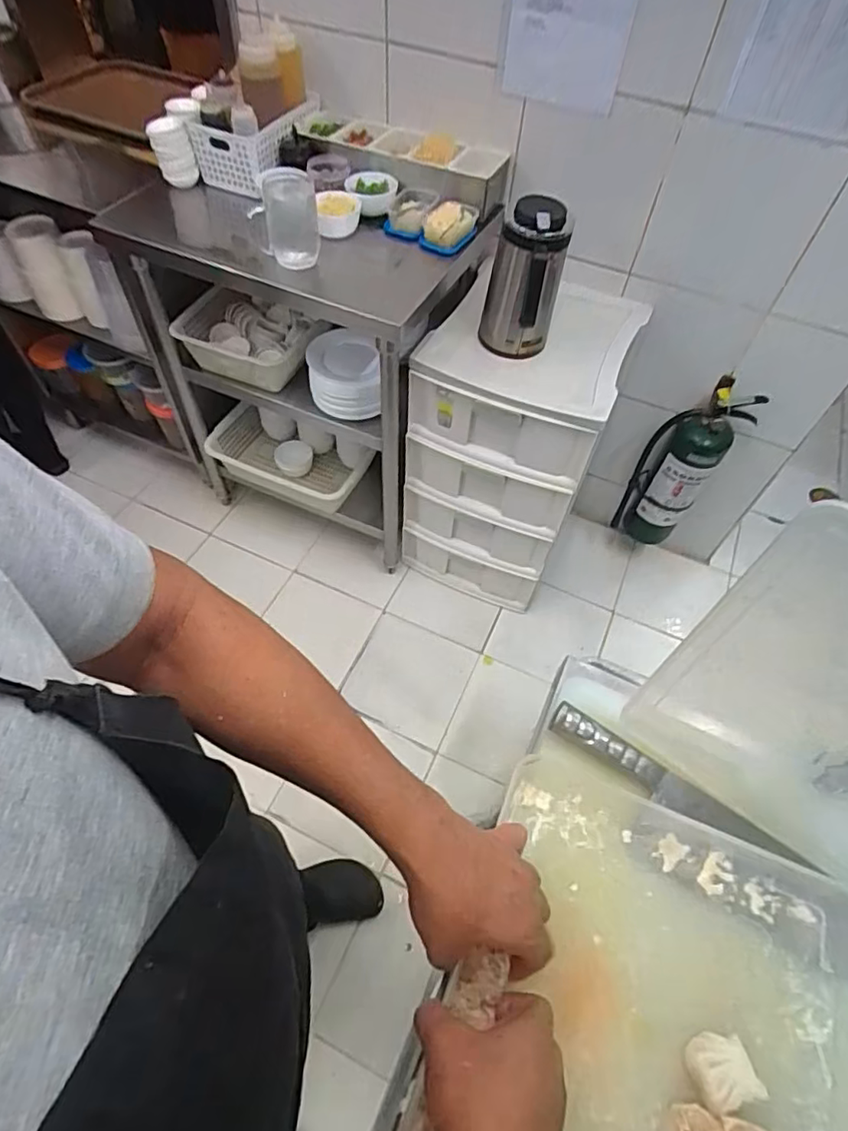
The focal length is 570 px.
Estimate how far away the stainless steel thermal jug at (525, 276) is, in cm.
106.2
